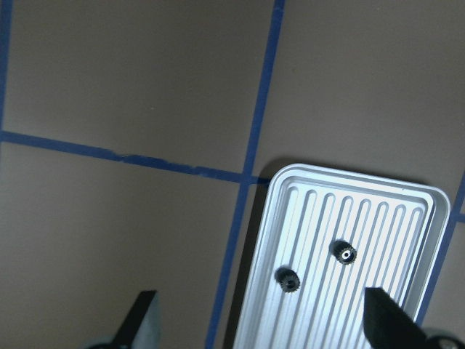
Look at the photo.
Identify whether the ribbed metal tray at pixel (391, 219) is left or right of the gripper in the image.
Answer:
right
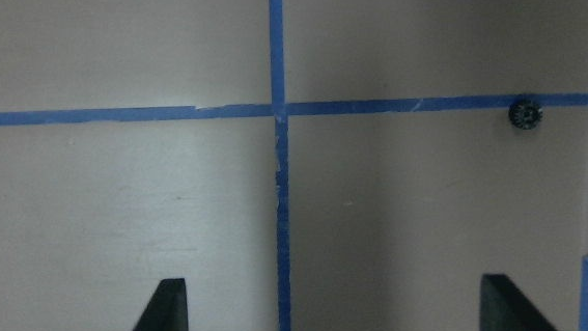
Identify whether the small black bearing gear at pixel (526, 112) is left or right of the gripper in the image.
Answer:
right
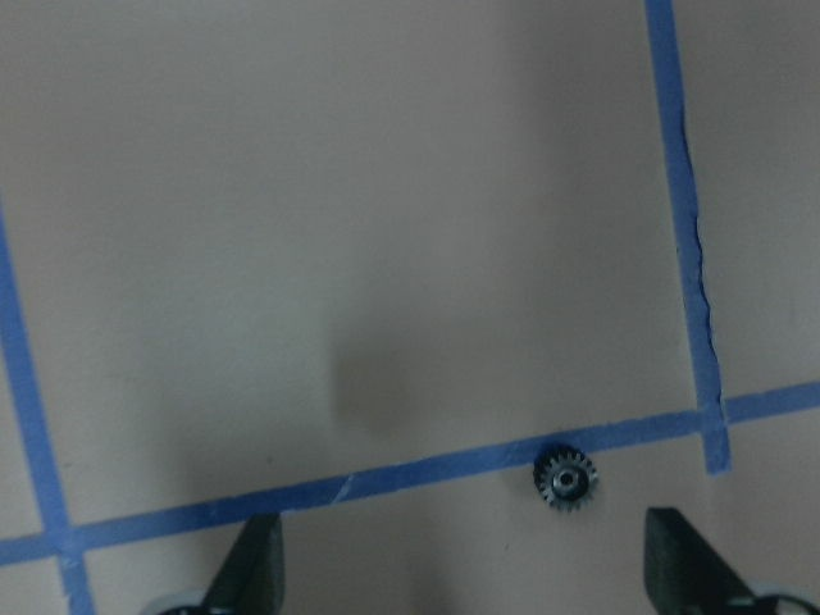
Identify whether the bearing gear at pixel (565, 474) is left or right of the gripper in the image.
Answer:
right
